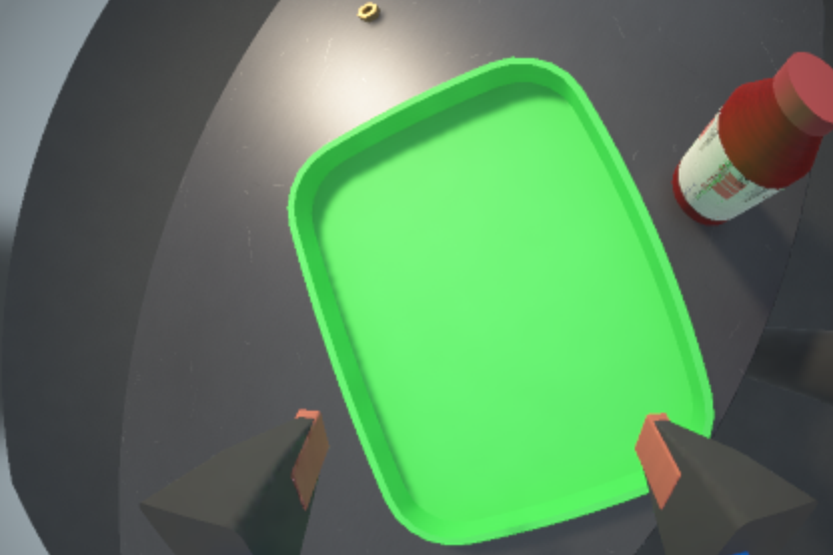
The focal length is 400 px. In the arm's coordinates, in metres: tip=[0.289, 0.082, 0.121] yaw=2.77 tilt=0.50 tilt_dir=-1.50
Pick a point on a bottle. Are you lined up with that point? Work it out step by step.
Bottle: at (761, 141)
Going straight down, the gripper lands at: (516, 381)
Error right in the picture ~ 0.109 m
Error up in the picture ~ 0.111 m
Picture right, in the arm's axes = (cos(yaw), sin(yaw)) = (cos(2.77), sin(2.77)) = (-0.932, 0.363)
Picture up, in the arm's axes = (-sin(yaw), cos(yaw)) = (-0.363, -0.932)
Move = error right * picture right + error up * picture up = 0.109 * (-0.932, 0.363) + 0.111 * (-0.363, -0.932) = (-0.142, -0.064) m
Target = tip + move = (0.289, 0.082) + (-0.142, -0.064) = (0.147, 0.018) m
Length of the move = sqrt((-0.142)**2 + (-0.064)**2) = 0.156 m
Lined up (within 0.02 m)? 0.156 >= 0.02, so no
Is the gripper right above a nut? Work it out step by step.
Nut: at (369, 13)
Going straight down, the gripper lands at: (516, 381)
Error right in the picture ~ -0.114 m
Error up in the picture ~ 0.290 m
Picture right, in the arm's axes = (cos(yaw), sin(yaw)) = (cos(2.77), sin(2.77)) = (-0.932, 0.363)
Picture up, in the arm's axes = (-sin(yaw), cos(yaw)) = (-0.363, -0.932)
Move = error right * picture right + error up * picture up = -0.114 * (-0.932, 0.363) + 0.290 * (-0.363, -0.932) = (0.001, -0.312) m
Target = tip + move = (0.289, 0.082) + (0.001, -0.312) = (0.290, -0.230) m
Length of the move = sqrt(0.001**2 + (-0.312)**2) = 0.312 m
Lined up (within 0.02 m)? 0.312 >= 0.02, so no
